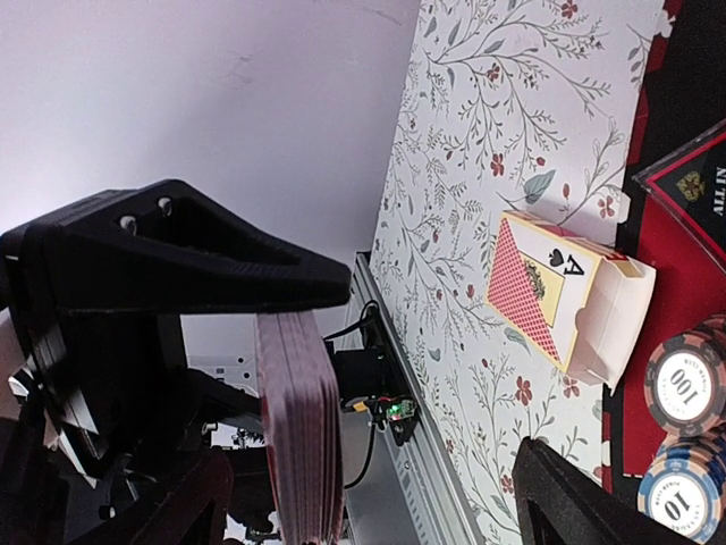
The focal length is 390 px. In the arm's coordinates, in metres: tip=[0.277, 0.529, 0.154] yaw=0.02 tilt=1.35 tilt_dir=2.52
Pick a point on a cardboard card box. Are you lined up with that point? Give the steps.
Cardboard card box: at (565, 290)
Going straight down, the gripper lands at: (642, 405)
Gap right in the image ≈ -0.044 m
Gap up in the image ≈ 0.054 m
Image right, in the arm's axes = (cos(yaw), sin(yaw)) = (cos(0.02), sin(0.02)) = (1.000, 0.020)
Image up, in the arm's axes = (-sin(yaw), cos(yaw)) = (-0.020, 1.000)
Move = gap right × image right + gap up × image up = -0.044 × (1.000, 0.020) + 0.054 × (-0.020, 1.000) = (-0.045, 0.053) m
Target = tip + move = (0.277, 0.529) + (-0.045, 0.053) = (0.232, 0.582) m
Distance to move = √((-0.045)² + 0.053²) = 0.070 m
Lined up (within 0.02 m)? 0.070 ≥ 0.02, so no
